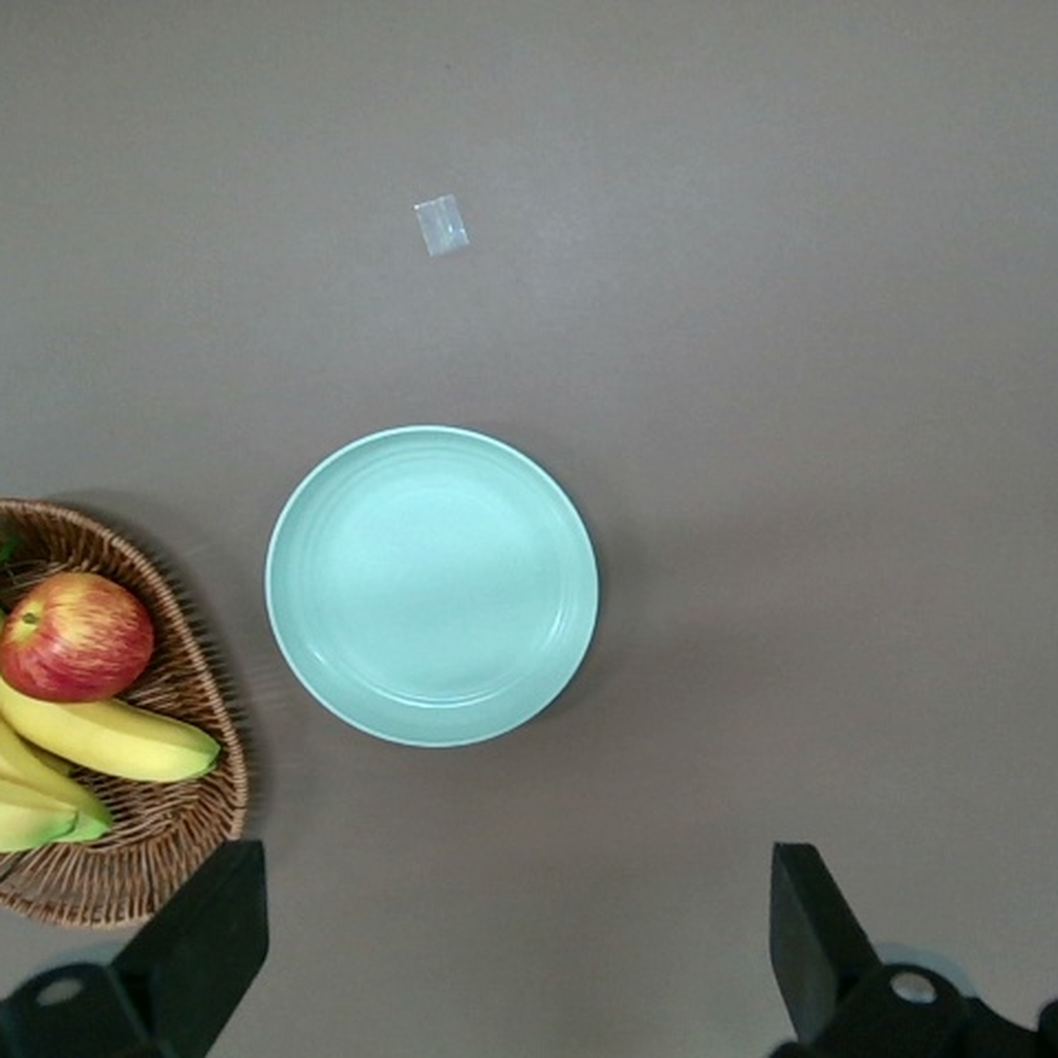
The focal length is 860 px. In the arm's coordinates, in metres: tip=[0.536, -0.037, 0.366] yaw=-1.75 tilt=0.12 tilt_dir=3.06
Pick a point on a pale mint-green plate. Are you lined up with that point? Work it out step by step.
Pale mint-green plate: at (428, 567)
Going straight down, the gripper lands at: (550, 517)
Gap right in the picture ≈ -0.077 m
Gap up in the picture ≈ -0.031 m
Picture right, in the arm's axes = (cos(yaw), sin(yaw)) = (cos(-1.75), sin(-1.75)) = (-0.178, -0.984)
Picture up, in the arm's axes = (-sin(yaw), cos(yaw)) = (0.984, -0.178)
Move = gap right * picture right + gap up * picture up = -0.077 * (-0.178, -0.984) + (-0.031) * (0.984, -0.178) = (-0.017, 0.081) m
Goal = tip + move = (0.536, -0.037) + (-0.017, 0.081) = (0.519, 0.044) m
Length of the move = sqrt((-0.017)^2 + 0.081^2) = 0.083 m
Lined up (within 0.02 m)? 0.083 >= 0.02, so no
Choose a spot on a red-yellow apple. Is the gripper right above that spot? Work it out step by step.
Red-yellow apple: at (76, 640)
Going straight down, the gripper lands at: (550, 517)
Gap right in the picture ≈ -0.257 m
Gap up in the picture ≈ -0.049 m
Picture right, in the arm's axes = (cos(yaw), sin(yaw)) = (cos(-1.75), sin(-1.75)) = (-0.178, -0.984)
Picture up, in the arm's axes = (-sin(yaw), cos(yaw)) = (0.984, -0.178)
Move = gap right * picture right + gap up * picture up = -0.257 * (-0.178, -0.984) + (-0.049) * (0.984, -0.178) = (-0.002, 0.262) m
Goal = tip + move = (0.536, -0.037) + (-0.002, 0.262) = (0.534, 0.225) m
Length of the move = sqrt((-0.002)^2 + 0.262^2) = 0.262 m
Lined up (within 0.02 m)? 0.262 >= 0.02, so no
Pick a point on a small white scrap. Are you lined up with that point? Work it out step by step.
Small white scrap: at (444, 230)
Going straight down, the gripper lands at: (550, 517)
Gap right in the picture ≈ -0.058 m
Gap up in the picture ≈ 0.168 m
Picture right, in the arm's axes = (cos(yaw), sin(yaw)) = (cos(-1.75), sin(-1.75)) = (-0.178, -0.984)
Picture up, in the arm's axes = (-sin(yaw), cos(yaw)) = (0.984, -0.178)
Move = gap right * picture right + gap up * picture up = -0.058 * (-0.178, -0.984) + 0.168 * (0.984, -0.178) = (0.176, 0.027) m
Goal = tip + move = (0.536, -0.037) + (0.176, 0.027) = (0.712, -0.010) m
Length of the move = sqrt(0.176^2 + 0.027^2) = 0.178 m
Lined up (within 0.02 m)? 0.178 >= 0.02, so no
